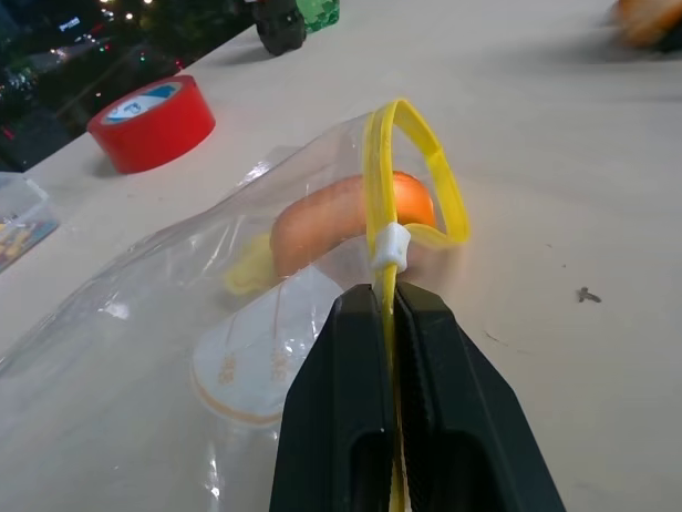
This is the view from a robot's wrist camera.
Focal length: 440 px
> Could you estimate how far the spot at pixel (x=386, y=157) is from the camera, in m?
roughly 0.116 m
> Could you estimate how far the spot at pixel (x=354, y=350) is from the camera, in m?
roughly 0.069 m
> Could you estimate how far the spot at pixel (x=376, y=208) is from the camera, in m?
roughly 0.104 m
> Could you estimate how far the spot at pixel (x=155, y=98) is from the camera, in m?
roughly 0.412 m
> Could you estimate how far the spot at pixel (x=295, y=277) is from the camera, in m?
roughly 0.186 m
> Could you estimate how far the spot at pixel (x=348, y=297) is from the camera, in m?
roughly 0.083 m
